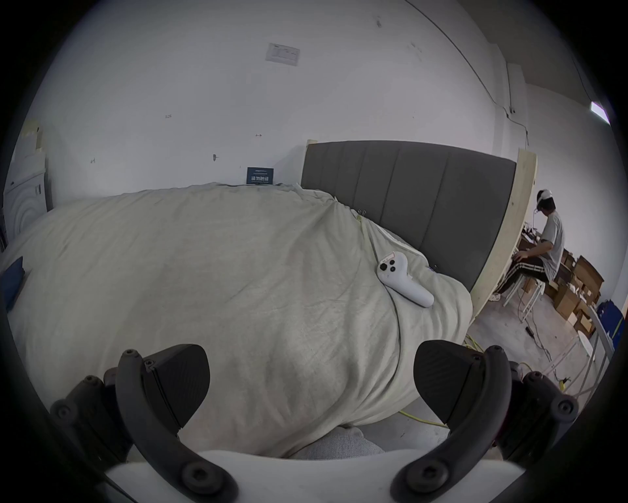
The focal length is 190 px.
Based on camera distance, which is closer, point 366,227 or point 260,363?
point 260,363

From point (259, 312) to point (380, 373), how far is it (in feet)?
0.572

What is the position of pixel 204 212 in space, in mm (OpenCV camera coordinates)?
(-343, -124, 508)

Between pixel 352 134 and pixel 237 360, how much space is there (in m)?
1.542

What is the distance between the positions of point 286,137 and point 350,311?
1212 mm

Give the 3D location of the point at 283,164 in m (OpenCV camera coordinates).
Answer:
(-0.213, -0.599, 1.173)

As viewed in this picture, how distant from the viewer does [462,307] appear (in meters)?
0.270

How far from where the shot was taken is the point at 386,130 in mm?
1325

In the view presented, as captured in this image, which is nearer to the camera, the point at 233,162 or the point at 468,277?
the point at 468,277

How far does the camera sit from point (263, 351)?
189mm

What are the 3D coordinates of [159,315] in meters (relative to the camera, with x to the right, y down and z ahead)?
(-0.216, 0.088, 0.190)

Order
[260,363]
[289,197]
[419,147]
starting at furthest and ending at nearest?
[289,197]
[419,147]
[260,363]

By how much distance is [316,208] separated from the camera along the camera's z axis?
0.645 m

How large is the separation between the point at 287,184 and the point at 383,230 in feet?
2.757

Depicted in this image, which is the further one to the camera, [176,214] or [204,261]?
[176,214]

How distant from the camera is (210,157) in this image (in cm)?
95.2

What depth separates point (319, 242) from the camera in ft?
1.437

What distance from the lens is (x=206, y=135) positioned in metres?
0.871

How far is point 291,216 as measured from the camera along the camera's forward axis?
0.545 m

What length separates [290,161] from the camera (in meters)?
1.186

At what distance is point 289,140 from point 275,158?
154 mm

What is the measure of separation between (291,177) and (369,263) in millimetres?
1049

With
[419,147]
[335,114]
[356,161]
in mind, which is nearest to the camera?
[419,147]
